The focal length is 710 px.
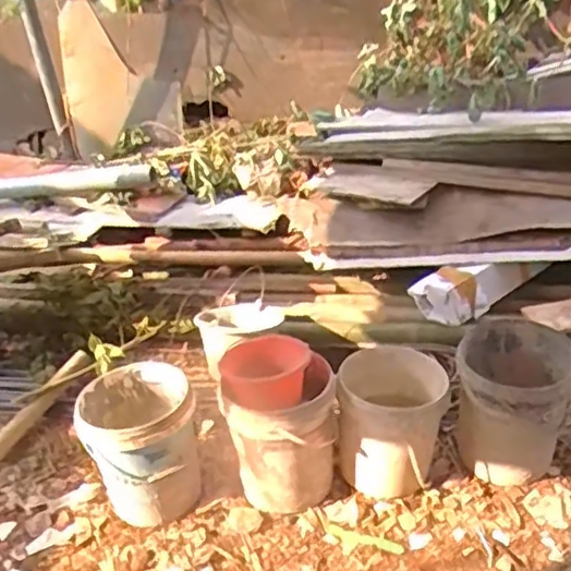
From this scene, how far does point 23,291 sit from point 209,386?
895mm

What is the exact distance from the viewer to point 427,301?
7.895 ft

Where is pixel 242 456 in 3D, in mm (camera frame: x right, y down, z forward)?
(-112, 444, 1835)

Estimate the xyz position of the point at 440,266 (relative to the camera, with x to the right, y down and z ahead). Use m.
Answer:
(0.545, -0.066, 2.510)

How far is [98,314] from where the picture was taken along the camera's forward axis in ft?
8.007

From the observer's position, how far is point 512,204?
8.968 ft

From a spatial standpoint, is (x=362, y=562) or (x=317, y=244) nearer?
(x=362, y=562)

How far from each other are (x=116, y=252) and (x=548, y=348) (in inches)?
66.03

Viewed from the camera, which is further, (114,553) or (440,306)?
(440,306)

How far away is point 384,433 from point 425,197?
1316mm

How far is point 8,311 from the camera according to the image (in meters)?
2.670

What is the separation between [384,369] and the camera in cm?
201.0

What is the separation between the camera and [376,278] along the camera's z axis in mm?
2868

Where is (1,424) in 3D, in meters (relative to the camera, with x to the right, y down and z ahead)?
(-0.892, 0.437, 2.233)

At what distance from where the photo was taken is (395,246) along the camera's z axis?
2.609 metres

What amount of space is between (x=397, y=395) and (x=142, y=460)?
75.8 centimetres

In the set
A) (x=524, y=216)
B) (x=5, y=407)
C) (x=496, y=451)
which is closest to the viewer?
(x=496, y=451)

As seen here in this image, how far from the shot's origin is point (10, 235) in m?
2.581

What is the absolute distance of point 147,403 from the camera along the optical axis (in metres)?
2.007

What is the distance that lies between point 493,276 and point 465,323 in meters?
0.236

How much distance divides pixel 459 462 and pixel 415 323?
55.7cm

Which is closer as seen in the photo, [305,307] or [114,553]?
[114,553]

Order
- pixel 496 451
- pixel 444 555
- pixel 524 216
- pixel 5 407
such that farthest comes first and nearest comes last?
pixel 524 216 > pixel 5 407 > pixel 496 451 > pixel 444 555
